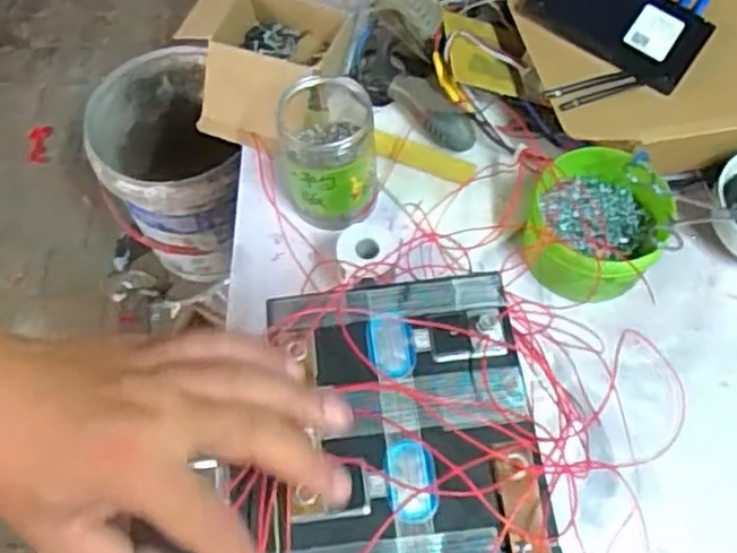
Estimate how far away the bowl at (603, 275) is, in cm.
68.8
